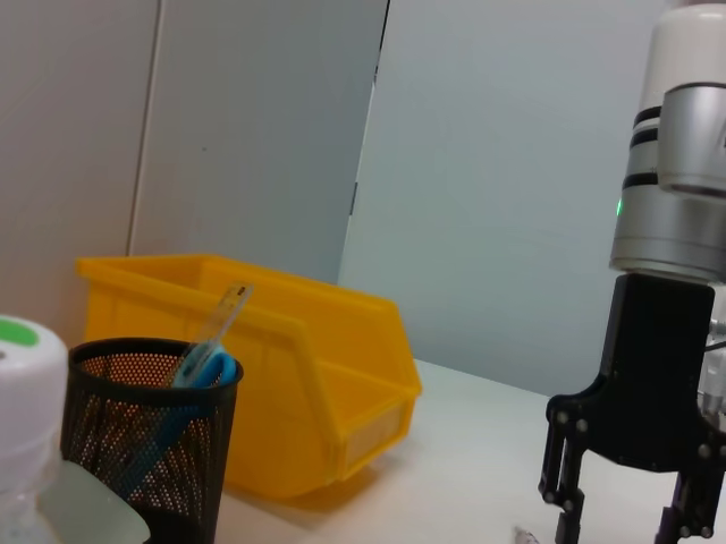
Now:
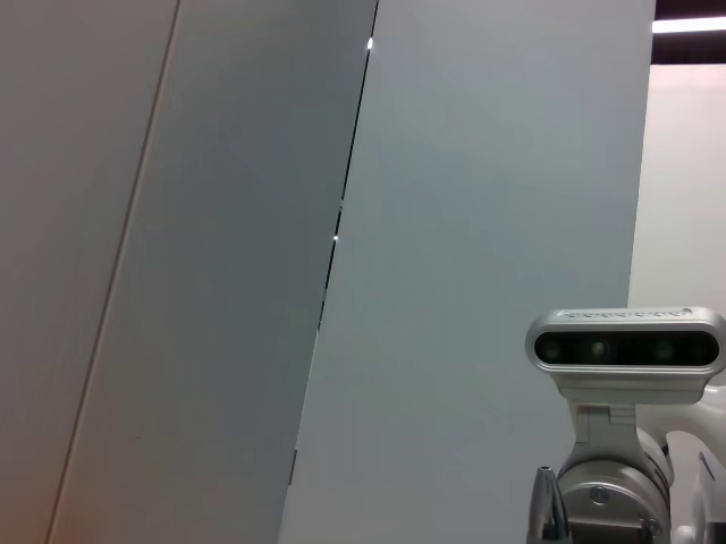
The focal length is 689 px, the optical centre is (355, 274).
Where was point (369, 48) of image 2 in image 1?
out of view
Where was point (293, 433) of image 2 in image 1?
[353, 165]
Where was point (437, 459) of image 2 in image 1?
[497, 191]
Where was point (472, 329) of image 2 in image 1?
[544, 54]
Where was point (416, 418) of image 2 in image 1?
[478, 151]
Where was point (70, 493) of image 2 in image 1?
[146, 196]
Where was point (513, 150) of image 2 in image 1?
out of view
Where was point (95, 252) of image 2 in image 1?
out of view
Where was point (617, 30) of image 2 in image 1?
out of view
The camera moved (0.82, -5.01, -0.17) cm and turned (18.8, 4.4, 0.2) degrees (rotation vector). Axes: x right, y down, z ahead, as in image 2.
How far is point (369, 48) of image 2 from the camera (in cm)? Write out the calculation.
In image 1: out of view, so can't triangulate
Depth ≈ 100.2 cm
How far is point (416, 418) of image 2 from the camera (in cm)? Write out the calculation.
In image 1: (478, 151)
Lens distortion: small
Corrected for the turn = (478, 151) rotated by (-18.8, -4.4, -0.2) degrees = (423, 379)
Parallax in y = 379 - 418 = -39 px
Pixels from centre = 379 - 274 = 105 px
Depth = (focal length · move down - pixels from centre · move ahead) / parallax = (689 · (-5.01) - 105 · (-0.17)) / (-39) = (-3451.89 - (-17.85)) / (-39) = -3434.04 / (-39) = 88.1 cm
